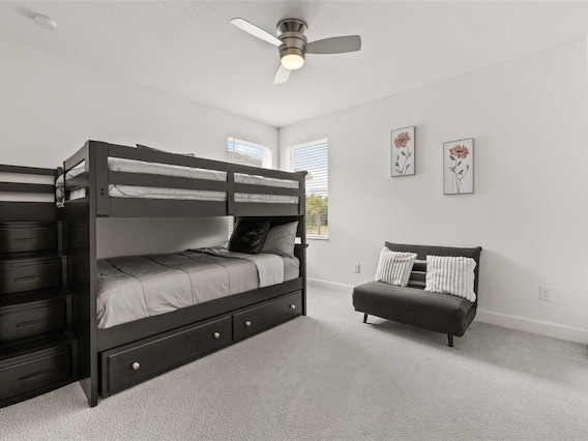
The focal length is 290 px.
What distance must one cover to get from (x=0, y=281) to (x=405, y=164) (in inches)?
148

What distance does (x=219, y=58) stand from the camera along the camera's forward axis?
2.79m

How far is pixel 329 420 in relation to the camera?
5.19 feet

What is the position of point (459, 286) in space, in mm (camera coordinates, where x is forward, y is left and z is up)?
(2610, -1502, -597)

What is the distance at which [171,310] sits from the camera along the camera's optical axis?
2170 mm

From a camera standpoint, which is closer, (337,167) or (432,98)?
(432,98)

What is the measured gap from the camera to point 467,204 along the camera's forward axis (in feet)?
9.90

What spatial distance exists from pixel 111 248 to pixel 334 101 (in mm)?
3122

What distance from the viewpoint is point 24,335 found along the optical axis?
2.03 metres

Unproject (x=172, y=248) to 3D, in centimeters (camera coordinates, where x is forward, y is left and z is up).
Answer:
(363, 146, -34)

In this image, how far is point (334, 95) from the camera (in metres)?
3.62

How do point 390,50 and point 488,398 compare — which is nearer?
point 488,398

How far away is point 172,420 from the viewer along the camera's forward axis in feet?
5.34

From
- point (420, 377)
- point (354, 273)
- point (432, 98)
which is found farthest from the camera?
point (354, 273)

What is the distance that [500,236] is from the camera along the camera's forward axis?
282 cm

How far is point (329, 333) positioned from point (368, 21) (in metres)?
2.64

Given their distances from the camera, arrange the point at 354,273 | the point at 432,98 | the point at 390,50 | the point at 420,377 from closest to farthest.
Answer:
the point at 420,377, the point at 390,50, the point at 432,98, the point at 354,273

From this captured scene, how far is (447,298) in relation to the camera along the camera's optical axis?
8.14 ft

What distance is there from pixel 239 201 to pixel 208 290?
789mm

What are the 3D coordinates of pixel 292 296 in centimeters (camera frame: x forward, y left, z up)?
(313, 1, -81)

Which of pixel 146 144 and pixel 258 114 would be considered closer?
pixel 146 144

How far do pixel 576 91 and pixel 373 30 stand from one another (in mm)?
1831

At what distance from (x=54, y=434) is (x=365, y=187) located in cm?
353
